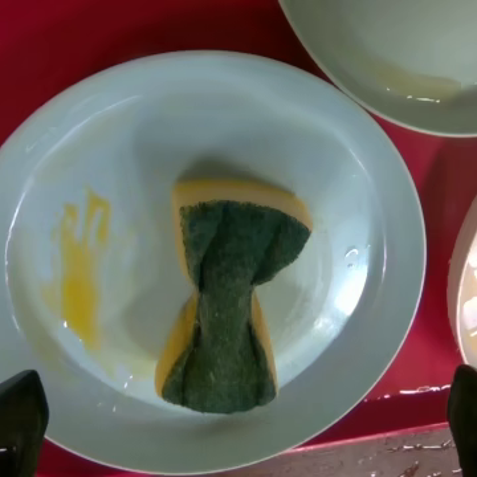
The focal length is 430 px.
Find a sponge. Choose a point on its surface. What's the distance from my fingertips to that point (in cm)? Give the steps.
Where the fingertips would meet: at (246, 391), depth ≈ 9.5 cm
Sponge: at (241, 220), depth ≈ 15.3 cm
Forward = object depth - fingertip depth = 15.3 - 9.5 = 5.8 cm
Right of the fingertips ≈ -0.2 cm
Down from the fingertips ≈ -4.0 cm
Distance = √(forward² + right² + down²) = √(5.8² + (-0.2)² + (-4.0)²) = 7.0 cm
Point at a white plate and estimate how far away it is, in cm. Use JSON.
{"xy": [203, 113], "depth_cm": 16.5}
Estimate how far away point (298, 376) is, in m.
0.220
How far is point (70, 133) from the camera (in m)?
0.152
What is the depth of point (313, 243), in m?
0.195
